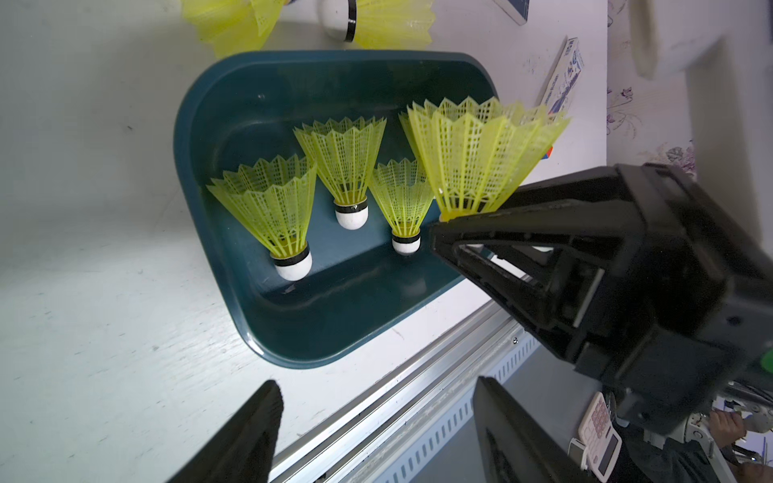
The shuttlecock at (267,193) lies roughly 10.7 cm from the fingertips.
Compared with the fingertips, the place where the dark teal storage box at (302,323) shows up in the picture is higher.
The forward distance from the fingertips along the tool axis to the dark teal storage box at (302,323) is 8.6 cm.
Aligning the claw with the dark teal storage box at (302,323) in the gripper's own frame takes 5.8 cm to the left and 5.1 cm down.
